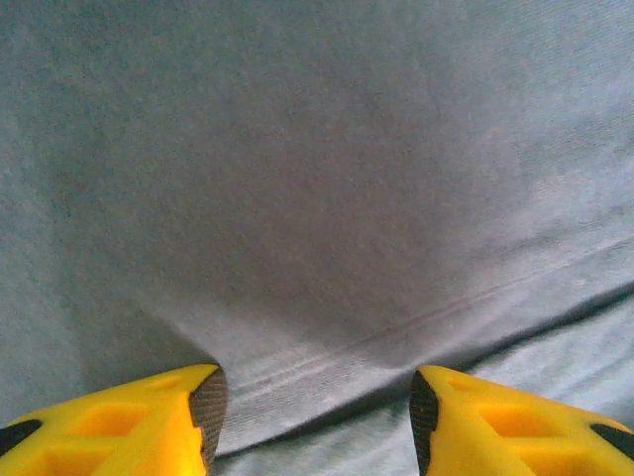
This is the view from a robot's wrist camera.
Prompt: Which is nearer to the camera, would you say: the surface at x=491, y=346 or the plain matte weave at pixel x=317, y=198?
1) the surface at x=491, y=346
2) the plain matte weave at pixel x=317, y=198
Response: 2

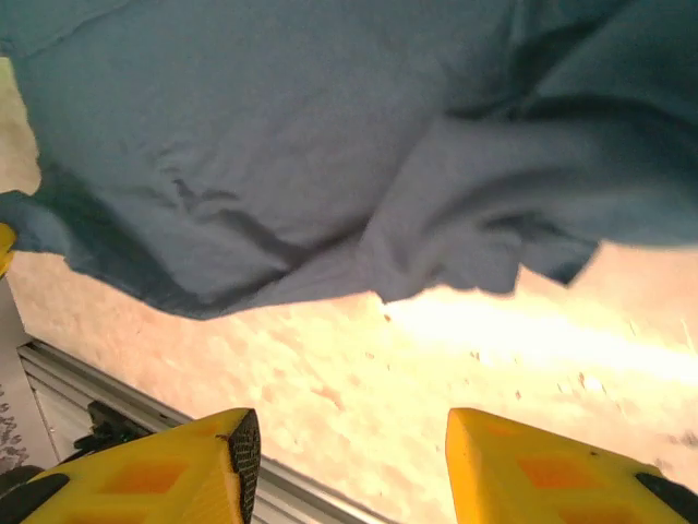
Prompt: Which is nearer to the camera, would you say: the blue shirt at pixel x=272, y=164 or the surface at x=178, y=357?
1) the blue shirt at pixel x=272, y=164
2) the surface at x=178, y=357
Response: 1

